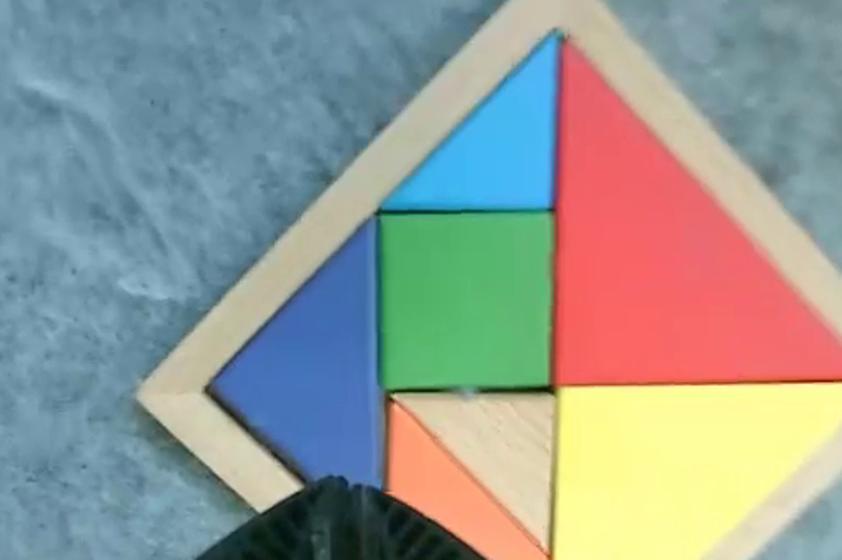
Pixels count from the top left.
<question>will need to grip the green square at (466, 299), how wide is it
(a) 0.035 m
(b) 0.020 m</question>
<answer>(a)</answer>
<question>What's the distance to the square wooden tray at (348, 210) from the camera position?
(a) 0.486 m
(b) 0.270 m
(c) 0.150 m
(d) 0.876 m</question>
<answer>(c)</answer>
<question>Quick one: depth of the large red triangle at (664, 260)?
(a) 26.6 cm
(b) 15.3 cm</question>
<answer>(b)</answer>
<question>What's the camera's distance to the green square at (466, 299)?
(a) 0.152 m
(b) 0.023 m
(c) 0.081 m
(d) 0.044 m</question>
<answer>(a)</answer>
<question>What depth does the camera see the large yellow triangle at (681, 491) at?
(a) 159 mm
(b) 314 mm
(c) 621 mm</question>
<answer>(a)</answer>
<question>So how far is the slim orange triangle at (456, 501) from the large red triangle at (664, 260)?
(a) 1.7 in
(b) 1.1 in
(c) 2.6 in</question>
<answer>(c)</answer>
